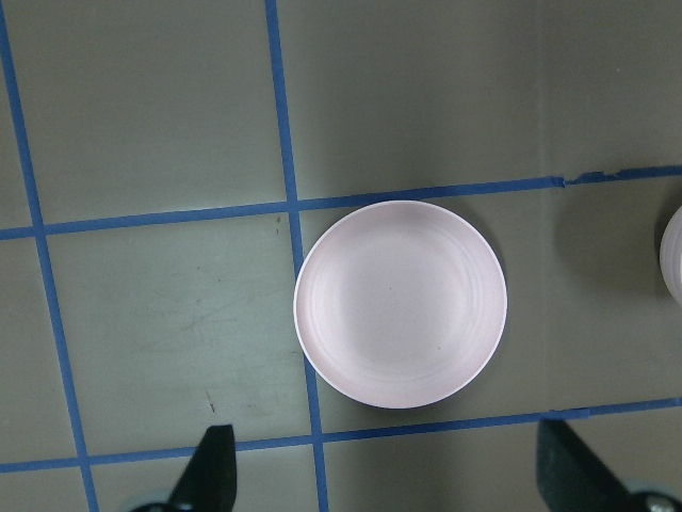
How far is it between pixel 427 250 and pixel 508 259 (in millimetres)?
81

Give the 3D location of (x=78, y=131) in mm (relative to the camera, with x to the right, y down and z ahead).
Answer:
(-246, -114, 453)

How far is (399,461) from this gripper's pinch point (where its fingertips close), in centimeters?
39.2

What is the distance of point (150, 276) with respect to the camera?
477 millimetres

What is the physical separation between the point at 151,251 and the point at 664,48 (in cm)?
51.5

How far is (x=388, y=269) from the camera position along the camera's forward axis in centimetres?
47.8

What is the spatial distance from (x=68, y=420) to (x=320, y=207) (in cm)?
33.7

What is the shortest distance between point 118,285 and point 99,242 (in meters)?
0.04

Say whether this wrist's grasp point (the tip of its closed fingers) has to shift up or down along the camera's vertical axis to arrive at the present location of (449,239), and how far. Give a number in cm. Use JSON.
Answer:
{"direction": "up", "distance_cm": 7.3}

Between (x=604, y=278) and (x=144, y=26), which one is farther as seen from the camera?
(x=604, y=278)

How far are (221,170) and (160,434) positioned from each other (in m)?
0.28

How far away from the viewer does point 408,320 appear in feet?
1.60

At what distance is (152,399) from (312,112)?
32.6cm

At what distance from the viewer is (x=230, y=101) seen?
452 millimetres

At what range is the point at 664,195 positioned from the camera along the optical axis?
0.47 metres

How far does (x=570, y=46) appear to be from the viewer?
44.9cm

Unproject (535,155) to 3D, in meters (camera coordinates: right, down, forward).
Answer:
(0.179, -0.094, 0.465)

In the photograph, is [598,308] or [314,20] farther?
[598,308]

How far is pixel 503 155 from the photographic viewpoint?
46.5 centimetres

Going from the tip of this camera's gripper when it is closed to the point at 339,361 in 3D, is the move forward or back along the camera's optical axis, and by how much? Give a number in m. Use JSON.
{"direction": "forward", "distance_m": 0.326}

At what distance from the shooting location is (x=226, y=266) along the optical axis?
1.566ft

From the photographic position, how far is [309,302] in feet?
1.55

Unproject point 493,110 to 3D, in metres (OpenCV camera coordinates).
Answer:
(0.138, -0.134, 0.458)

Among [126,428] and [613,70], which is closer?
[613,70]

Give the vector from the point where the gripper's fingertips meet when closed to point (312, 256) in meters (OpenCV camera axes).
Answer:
(-0.042, -0.057, 0.295)
